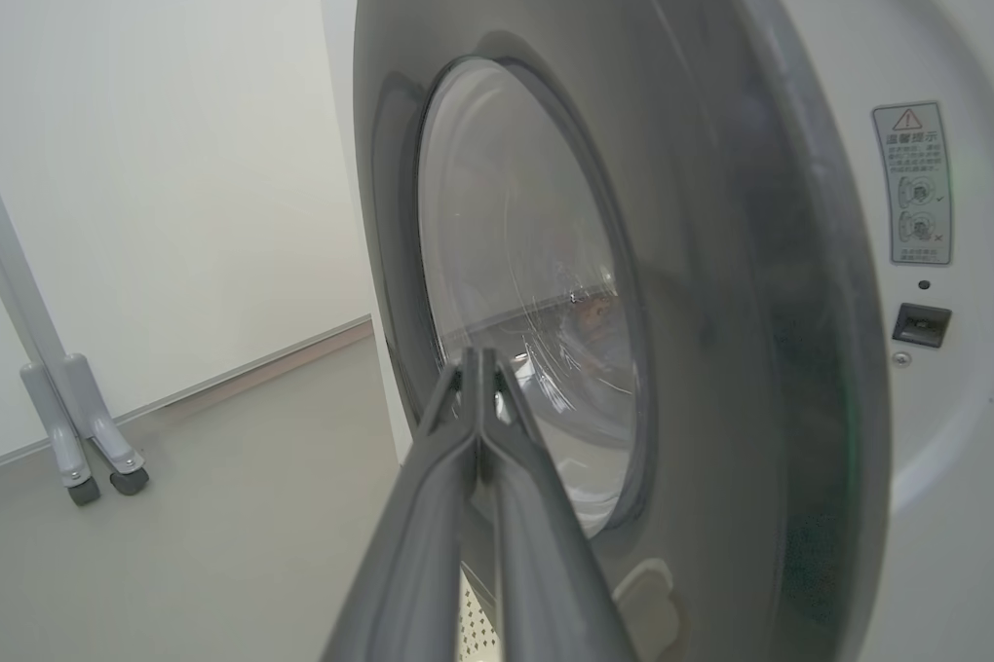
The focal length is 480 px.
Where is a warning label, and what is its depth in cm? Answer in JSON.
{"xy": [909, 123], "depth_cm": 21.4}
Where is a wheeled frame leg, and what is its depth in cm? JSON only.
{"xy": [130, 478], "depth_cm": 84.0}
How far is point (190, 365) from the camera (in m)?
1.05
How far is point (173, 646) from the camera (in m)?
0.56
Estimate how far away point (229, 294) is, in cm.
104.7
